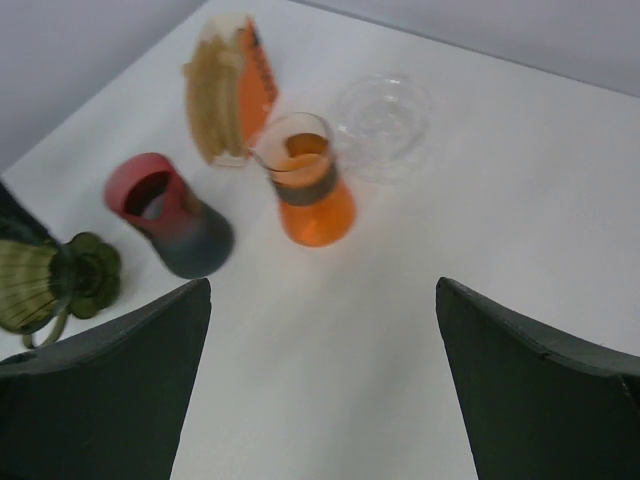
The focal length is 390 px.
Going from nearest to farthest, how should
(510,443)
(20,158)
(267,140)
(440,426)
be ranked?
(510,443)
(440,426)
(267,140)
(20,158)

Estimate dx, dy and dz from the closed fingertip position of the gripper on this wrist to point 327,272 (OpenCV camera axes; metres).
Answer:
(0.004, 0.016, 0.277)

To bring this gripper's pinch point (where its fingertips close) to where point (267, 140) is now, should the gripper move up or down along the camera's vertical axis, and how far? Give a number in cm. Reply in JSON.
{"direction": "up", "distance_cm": 11.5}

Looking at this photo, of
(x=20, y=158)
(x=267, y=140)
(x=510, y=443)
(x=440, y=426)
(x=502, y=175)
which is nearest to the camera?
(x=510, y=443)

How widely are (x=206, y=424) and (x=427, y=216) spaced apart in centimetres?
31.3

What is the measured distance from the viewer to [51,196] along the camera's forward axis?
1.860ft

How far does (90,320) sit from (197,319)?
398 millimetres

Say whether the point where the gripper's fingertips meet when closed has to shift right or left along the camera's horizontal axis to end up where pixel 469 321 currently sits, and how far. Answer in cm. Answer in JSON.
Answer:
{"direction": "right", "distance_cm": 4.4}

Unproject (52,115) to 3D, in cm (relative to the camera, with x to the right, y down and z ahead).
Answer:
(-46.7, -21.8, 66.3)

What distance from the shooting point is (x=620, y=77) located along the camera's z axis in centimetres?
46.9

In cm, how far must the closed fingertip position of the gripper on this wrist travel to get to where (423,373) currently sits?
25.1

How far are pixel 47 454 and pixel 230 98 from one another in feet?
1.54

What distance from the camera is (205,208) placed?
0.42m

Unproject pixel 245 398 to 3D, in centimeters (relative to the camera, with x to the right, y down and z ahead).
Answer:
(-7.7, 15.1, 37.8)

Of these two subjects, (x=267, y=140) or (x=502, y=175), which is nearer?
(x=267, y=140)

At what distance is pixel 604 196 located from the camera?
40.8cm

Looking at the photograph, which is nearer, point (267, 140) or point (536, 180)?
point (267, 140)

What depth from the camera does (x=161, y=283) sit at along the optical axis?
0.46 meters

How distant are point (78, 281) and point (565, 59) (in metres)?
0.64

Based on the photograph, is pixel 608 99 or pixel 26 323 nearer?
pixel 26 323

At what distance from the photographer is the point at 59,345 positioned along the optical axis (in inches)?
3.40

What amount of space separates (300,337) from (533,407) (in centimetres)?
33.0

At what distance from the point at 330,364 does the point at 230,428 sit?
0.366 ft

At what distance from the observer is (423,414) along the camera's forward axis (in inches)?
13.49

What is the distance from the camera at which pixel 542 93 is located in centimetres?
48.7

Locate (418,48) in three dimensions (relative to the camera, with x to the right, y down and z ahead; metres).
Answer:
(0.138, -0.286, 0.571)

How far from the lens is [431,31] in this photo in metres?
0.58
